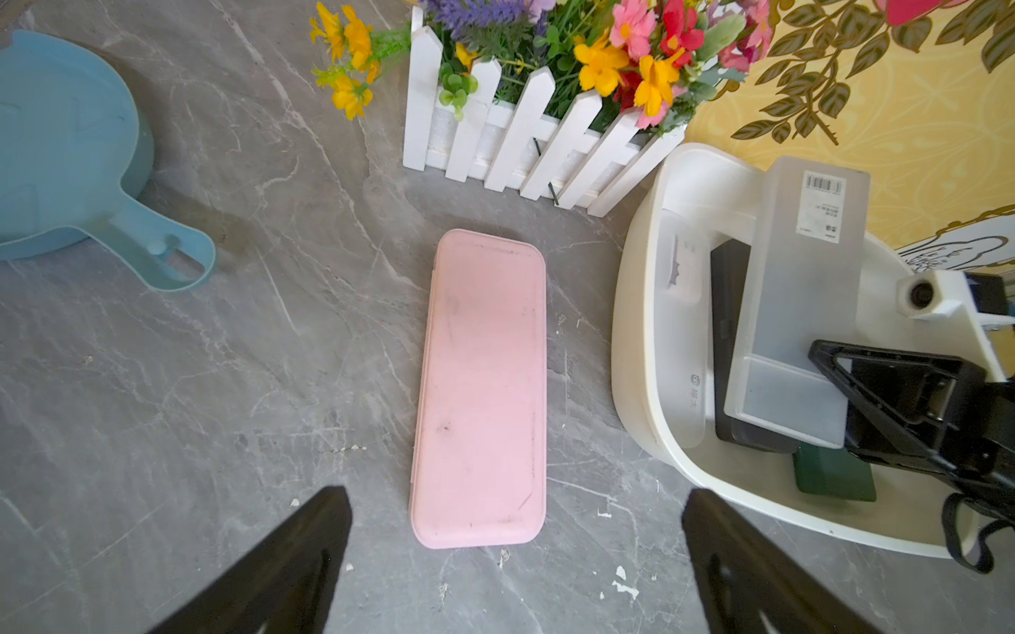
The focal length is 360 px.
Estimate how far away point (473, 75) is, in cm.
21.3
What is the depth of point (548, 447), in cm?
28.2
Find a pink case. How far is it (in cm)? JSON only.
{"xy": [477, 503], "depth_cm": 22.6}
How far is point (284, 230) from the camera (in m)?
0.260
